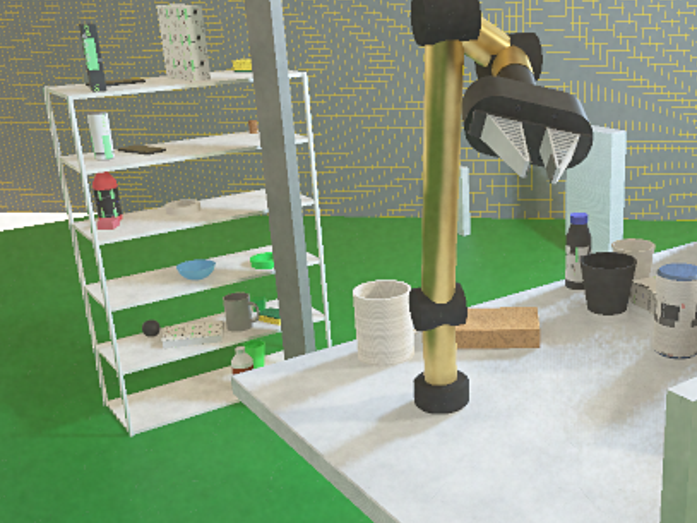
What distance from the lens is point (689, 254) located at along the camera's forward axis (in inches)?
63.15

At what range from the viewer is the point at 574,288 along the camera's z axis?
1472 millimetres

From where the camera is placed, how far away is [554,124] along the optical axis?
782 millimetres

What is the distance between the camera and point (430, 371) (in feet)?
3.582

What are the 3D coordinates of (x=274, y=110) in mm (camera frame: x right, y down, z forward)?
(-201, -426, 2588)

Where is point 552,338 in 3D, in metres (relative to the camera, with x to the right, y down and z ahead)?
(0.302, 0.114, 1.285)

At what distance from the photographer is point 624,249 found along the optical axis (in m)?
1.450

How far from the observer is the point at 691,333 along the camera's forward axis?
1.165 metres

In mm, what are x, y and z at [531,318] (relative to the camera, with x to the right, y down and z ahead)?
(272, 83, 1290)

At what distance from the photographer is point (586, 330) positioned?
4.282 feet

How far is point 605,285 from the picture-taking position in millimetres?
1330

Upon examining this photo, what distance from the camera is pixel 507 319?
1291mm
